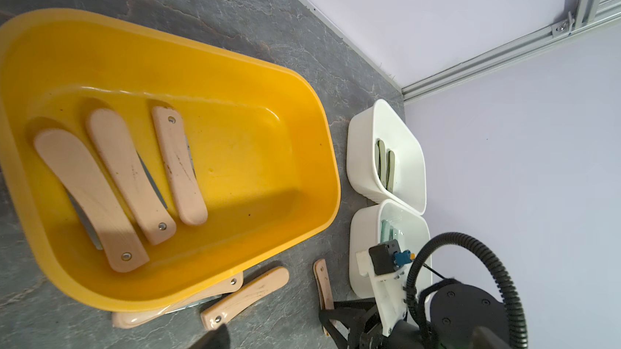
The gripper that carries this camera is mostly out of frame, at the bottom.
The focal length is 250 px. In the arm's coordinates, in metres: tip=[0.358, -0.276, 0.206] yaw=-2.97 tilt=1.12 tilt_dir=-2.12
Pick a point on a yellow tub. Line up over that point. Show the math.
Yellow tub: at (67, 60)
Spot straight below the gripper: (160, 310)
Offset right in the image: about -0.084 m
Offset up in the image: about 0.144 m
Image right, in the arm's axes = (cos(yaw), sin(yaw)) = (cos(-2.97), sin(-2.97)) = (-0.985, -0.171)
Image up, in the arm's axes = (-sin(yaw), cos(yaw)) = (0.171, -0.985)
Move = offset right * image right + offset up * image up = -0.084 * (-0.985, -0.171) + 0.144 * (0.171, -0.985) = (0.107, -0.127) m
Target = tip + move = (0.358, -0.276) + (0.107, -0.127) = (0.465, -0.403) m
Length of the move = sqrt(0.107^2 + (-0.127)^2) = 0.166 m
Lined up already (within 0.02 m)? 0.166 >= 0.02, so no
